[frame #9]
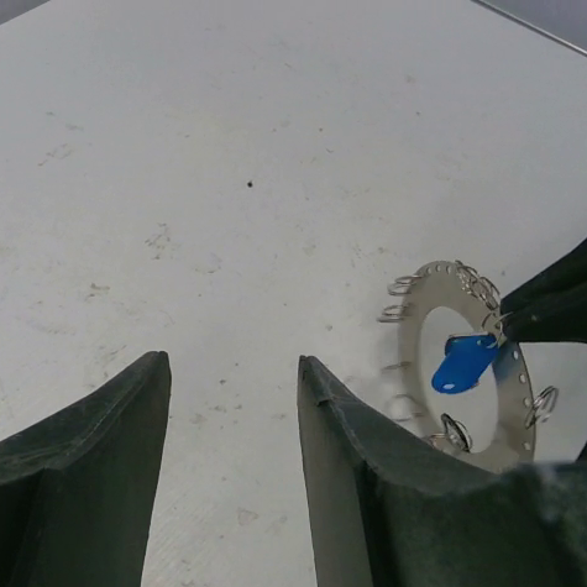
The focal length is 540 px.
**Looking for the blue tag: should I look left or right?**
Right

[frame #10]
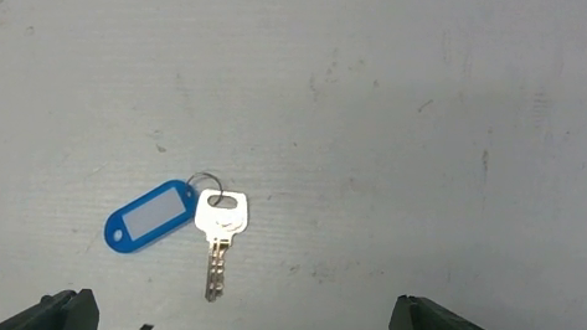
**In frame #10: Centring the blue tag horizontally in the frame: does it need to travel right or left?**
Right

